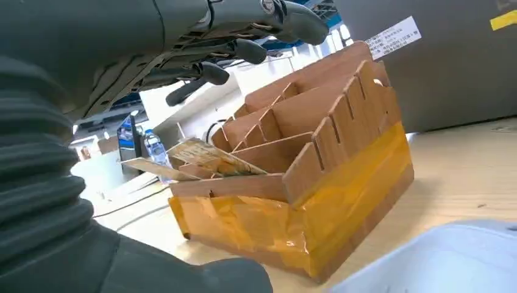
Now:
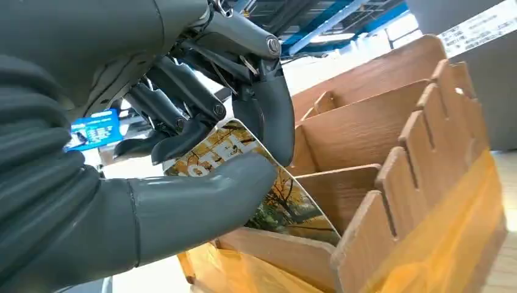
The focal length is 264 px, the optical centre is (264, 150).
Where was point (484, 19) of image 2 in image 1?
[394, 31]
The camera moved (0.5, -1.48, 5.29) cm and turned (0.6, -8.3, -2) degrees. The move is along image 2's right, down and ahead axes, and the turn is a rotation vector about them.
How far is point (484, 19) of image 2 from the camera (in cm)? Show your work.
Match in image 1: (394, 31)
Lens distortion: small
Without the rotation = (394, 31) rotated by (-0.6, 8.3, 2) degrees = (449, 30)
Shift in x = 449 - 484 = -35 px
Pixels from centre = 449 - 264 = 185 px
Depth = (focal length · move right - pixels from centre · move ahead) / shift = (264 · 0.5 - 185 · 5.29) / (-35) = (132 - 978.65) / (-35) = -846.65 / (-35) = 24.2 cm
